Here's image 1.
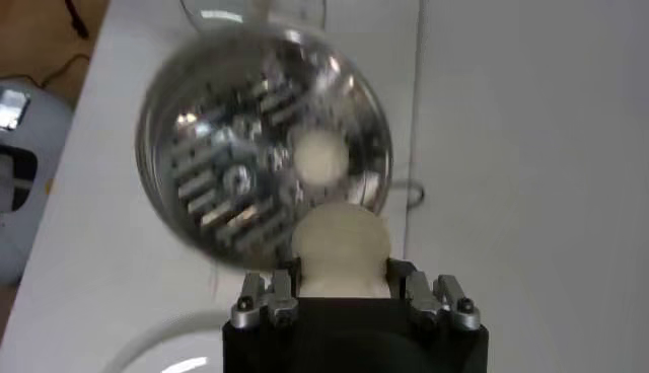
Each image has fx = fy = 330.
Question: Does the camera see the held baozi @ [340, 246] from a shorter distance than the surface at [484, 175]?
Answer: Yep.

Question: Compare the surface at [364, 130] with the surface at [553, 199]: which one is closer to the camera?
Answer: The surface at [364, 130].

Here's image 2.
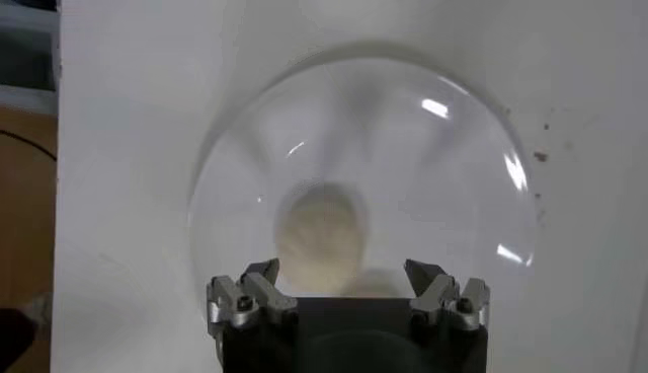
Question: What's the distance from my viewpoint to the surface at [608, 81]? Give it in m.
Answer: 0.33 m.

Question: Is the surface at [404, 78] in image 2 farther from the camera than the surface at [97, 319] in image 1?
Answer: Nope.

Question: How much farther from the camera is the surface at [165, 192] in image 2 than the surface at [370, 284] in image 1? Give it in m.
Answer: 0.06 m.

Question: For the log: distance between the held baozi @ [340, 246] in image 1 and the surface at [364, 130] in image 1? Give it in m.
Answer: 0.23 m.

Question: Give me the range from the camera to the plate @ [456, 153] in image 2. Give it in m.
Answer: 0.31 m.

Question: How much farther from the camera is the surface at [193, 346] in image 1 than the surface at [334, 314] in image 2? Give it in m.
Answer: 0.34 m.

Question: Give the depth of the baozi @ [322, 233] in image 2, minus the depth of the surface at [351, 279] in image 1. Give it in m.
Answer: 0.08 m.

